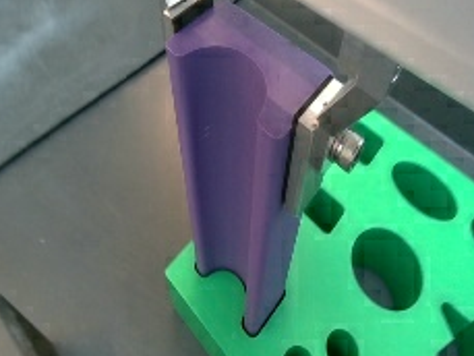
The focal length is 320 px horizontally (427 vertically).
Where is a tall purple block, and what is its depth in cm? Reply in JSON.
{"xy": [241, 87], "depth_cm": 12.6}
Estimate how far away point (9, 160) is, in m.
0.350
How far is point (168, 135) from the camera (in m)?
0.366
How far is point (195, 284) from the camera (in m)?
0.234
